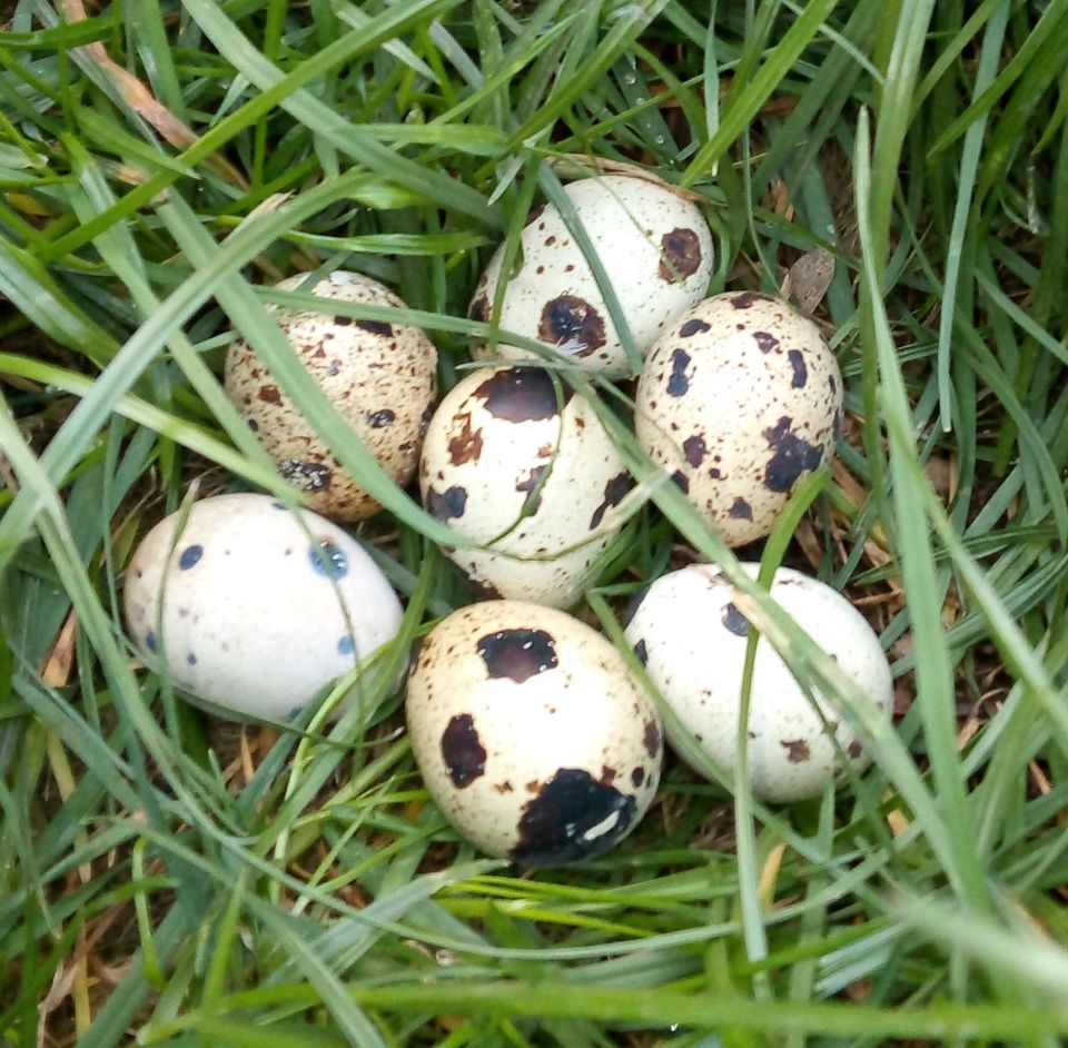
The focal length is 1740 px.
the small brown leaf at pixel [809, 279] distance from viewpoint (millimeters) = 229
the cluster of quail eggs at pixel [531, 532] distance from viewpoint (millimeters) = 206
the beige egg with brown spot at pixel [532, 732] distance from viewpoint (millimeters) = 195
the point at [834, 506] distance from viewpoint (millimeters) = 228
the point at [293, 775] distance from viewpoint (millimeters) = 207
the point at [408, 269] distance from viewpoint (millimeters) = 219
